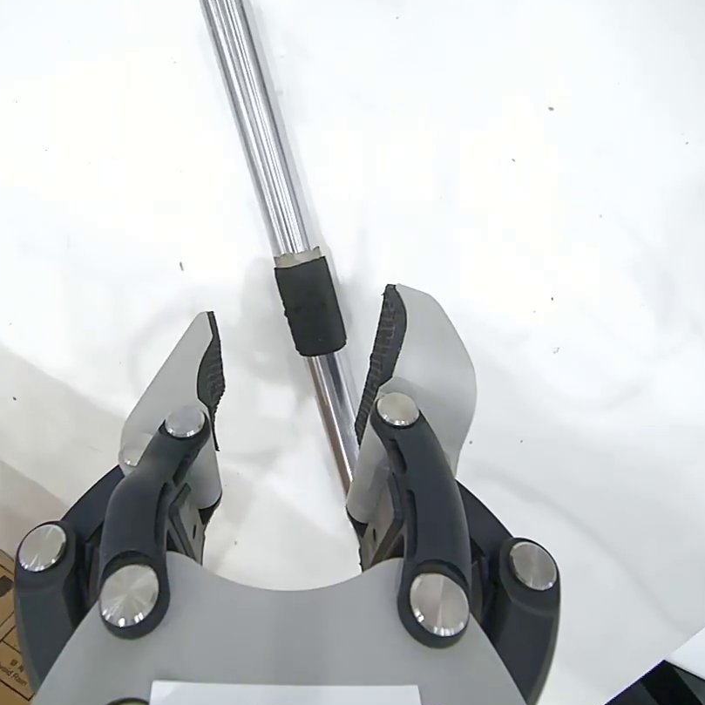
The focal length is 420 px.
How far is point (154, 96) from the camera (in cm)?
15.5
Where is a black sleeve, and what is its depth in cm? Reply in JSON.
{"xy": [308, 305], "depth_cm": 14.0}
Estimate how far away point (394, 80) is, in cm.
13.3
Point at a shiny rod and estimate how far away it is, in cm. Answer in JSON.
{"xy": [258, 121], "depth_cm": 13.2}
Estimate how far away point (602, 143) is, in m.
0.12
